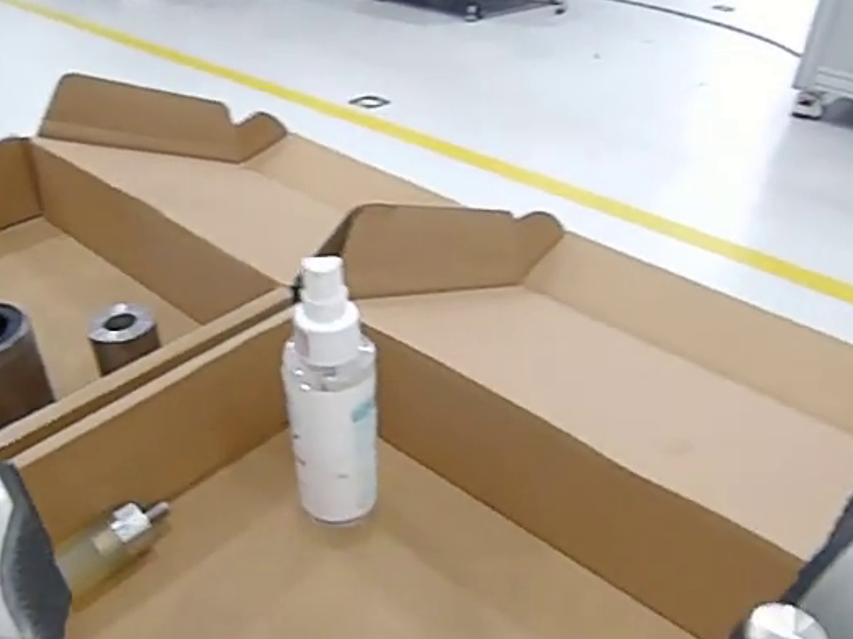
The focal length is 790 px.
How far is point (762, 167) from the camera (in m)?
2.373
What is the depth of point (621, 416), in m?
0.374
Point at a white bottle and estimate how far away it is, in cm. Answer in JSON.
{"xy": [331, 366], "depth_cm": 32.6}
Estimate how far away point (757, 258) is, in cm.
191.4
